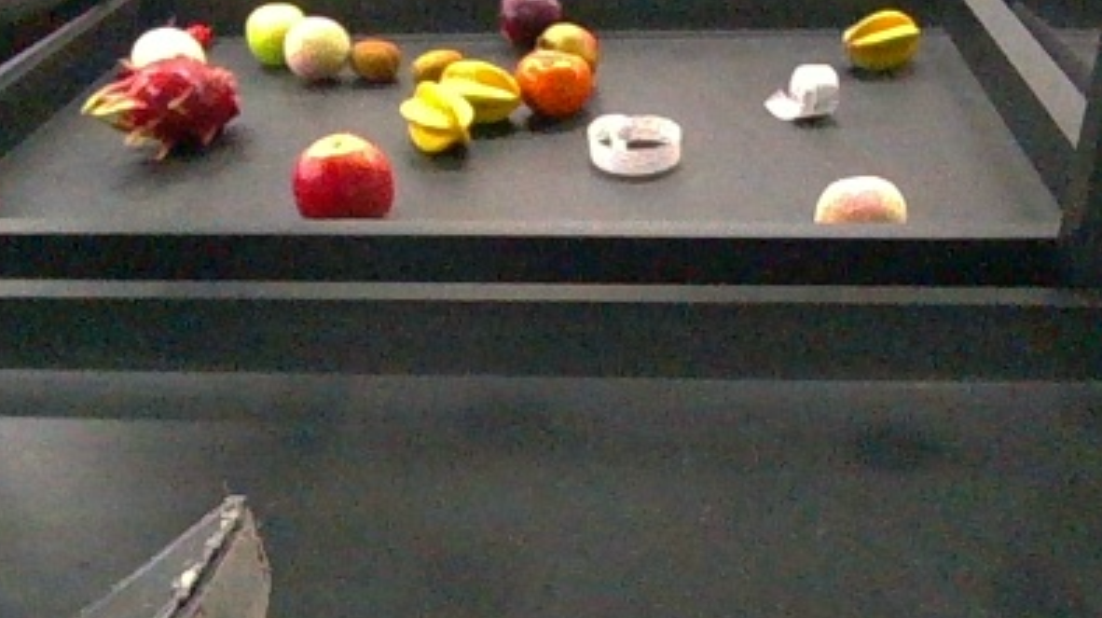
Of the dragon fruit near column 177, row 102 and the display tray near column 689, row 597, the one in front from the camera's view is the display tray.
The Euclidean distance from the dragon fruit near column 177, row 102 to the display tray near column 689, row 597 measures 0.785 m.
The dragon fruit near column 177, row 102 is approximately 0.088 m in width.
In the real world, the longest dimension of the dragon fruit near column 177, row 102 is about 0.136 m.
